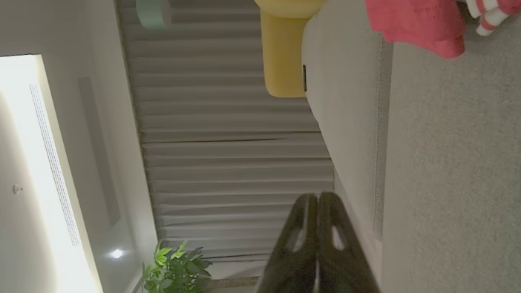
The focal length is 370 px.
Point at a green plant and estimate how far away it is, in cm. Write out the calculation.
Location: (177, 277)
Edge pixels: (144, 290), (208, 284)
Size in the image = √((208 - 144)² + (290 - 284)²) = 64 px
Real size ≈ 59.2 cm
Depth = focal length · real size / size in the image = 370 · 59.2 / 64 = 342.2 cm
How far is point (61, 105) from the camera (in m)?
3.035
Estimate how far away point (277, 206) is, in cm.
425.0
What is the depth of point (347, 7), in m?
0.799
